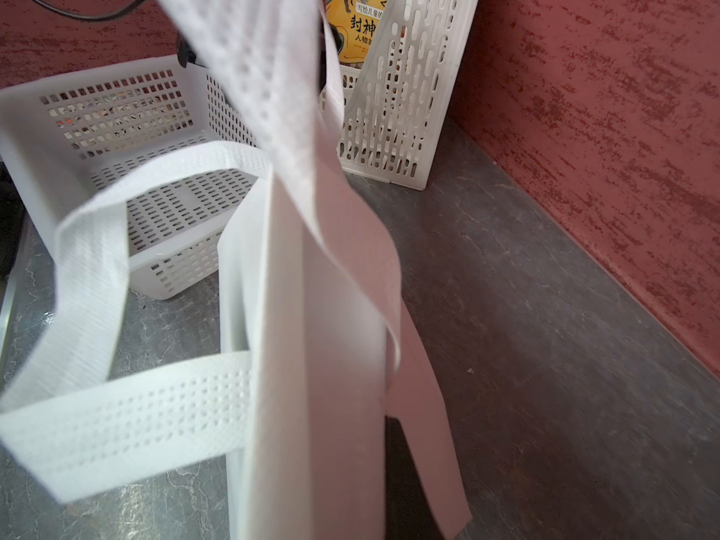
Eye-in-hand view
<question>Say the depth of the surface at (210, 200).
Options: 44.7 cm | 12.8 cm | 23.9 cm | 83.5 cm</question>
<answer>44.7 cm</answer>
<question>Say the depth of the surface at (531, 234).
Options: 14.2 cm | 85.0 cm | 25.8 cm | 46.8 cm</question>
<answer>46.8 cm</answer>
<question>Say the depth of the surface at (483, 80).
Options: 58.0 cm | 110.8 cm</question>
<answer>58.0 cm</answer>
